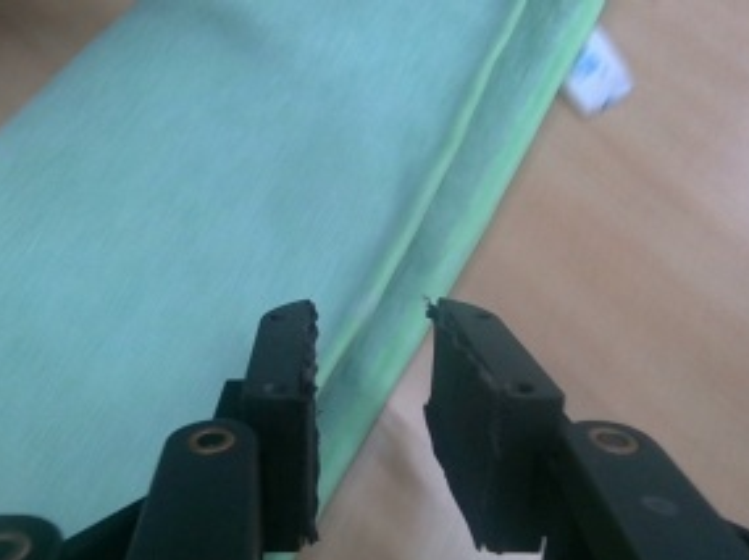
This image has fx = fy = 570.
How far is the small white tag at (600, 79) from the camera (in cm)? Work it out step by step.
Real span ≈ 2.1 cm
Endpoints: (577, 56), (621, 101)
Span in the image = sqrt((621 - 577)^2 + (101 - 56)^2) = 63 px
Depth = focal length * real span / span in the image = 570 * 2.1 / 63 = 19.0 cm
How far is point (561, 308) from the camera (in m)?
0.148
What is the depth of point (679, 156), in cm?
16.9
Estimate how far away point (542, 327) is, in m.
0.146
